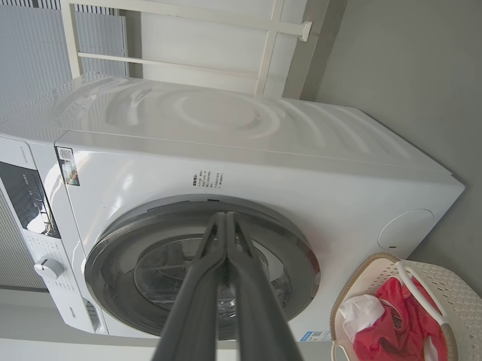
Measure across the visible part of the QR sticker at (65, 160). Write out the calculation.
Real size ≈ 6.2 cm
Edges: (63, 146), (71, 185)
Size in the image = sqrt((71 - 63)^2 + (185 - 146)^2) = 40 px
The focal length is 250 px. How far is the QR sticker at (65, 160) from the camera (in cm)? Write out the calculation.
Distance = focal length * real size / size in the image = 250 * 6.2 / 40 = 38.8 cm
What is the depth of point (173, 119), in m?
0.50
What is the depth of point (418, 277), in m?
0.39
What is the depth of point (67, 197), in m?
0.41
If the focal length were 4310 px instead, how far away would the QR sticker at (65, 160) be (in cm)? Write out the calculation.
Distance = focal length * real size / size in the image = 4310 * 6.2 / 40 = 668.0 cm
